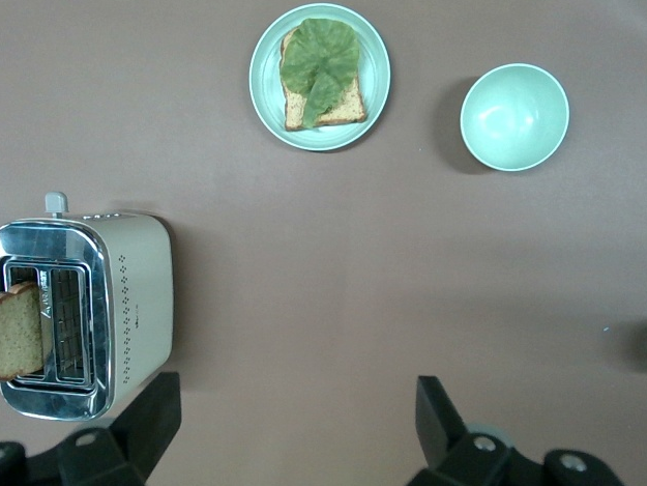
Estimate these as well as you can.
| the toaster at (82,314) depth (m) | 0.474 |
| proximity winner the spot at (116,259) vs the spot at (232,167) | spot at (116,259) |
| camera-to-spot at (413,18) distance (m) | 0.563 |
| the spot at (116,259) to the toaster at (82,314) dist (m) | 0.075 |
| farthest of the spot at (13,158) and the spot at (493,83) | spot at (13,158) |
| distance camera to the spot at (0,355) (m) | 0.448 |
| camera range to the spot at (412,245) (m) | 0.600 |
